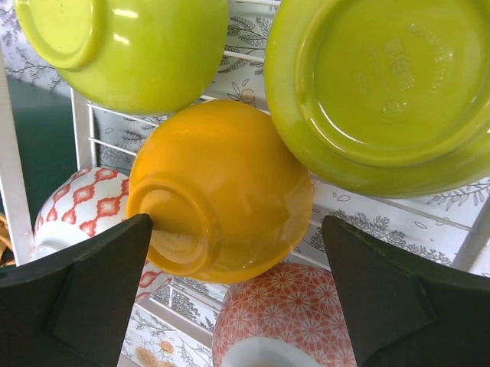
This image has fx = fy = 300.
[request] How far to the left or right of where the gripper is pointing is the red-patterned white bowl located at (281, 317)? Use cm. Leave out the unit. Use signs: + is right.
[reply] 2.4
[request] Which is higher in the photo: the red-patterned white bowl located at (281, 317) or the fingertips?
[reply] The fingertips
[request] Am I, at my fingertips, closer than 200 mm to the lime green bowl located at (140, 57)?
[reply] Yes
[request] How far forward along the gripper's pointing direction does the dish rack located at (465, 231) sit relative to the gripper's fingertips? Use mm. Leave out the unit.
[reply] 13
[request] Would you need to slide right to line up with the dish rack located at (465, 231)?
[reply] Yes
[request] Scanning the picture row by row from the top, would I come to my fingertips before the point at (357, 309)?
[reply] Yes
